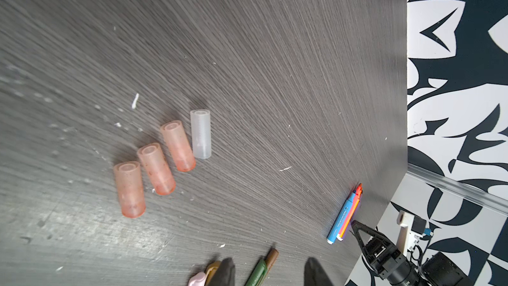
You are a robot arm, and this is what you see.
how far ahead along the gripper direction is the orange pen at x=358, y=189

330 mm

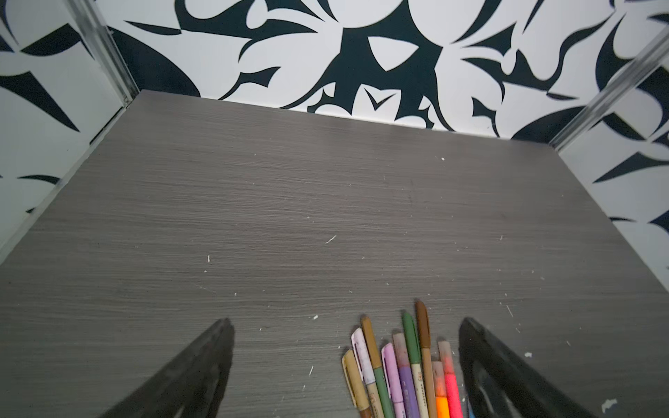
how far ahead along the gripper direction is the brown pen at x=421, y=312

177 mm

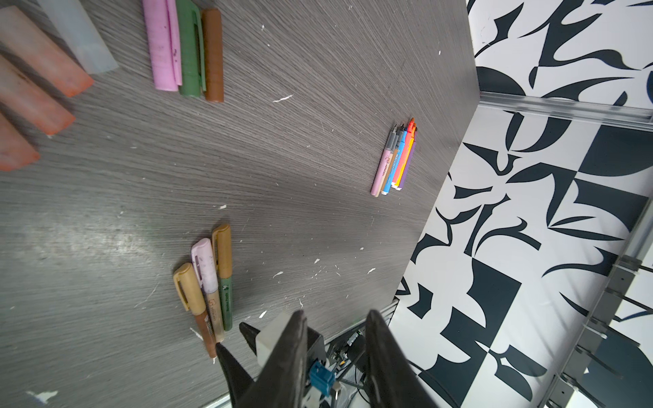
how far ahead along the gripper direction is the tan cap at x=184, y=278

93 mm

